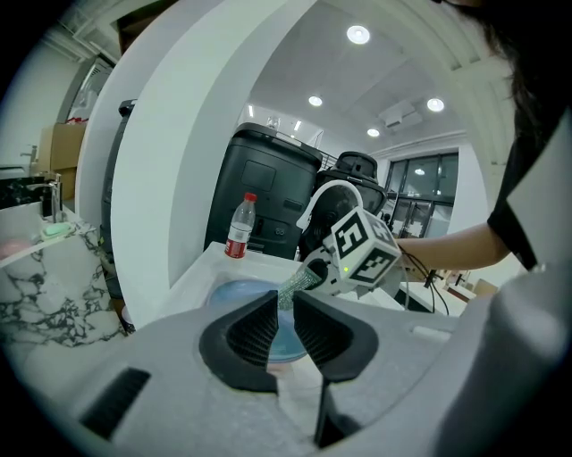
<question>Which is at a greater distance from the camera, the scrubber seen at x=295, y=284 or point x=321, y=132?</question>
<answer>point x=321, y=132</answer>
<question>Which is at a greater distance from the camera, point x=332, y=111 or point x=280, y=216?</question>
<answer>point x=332, y=111</answer>
<question>Which is at a greater distance from the camera, point x=286, y=308 or point x=345, y=302?</question>
<answer>point x=286, y=308</answer>
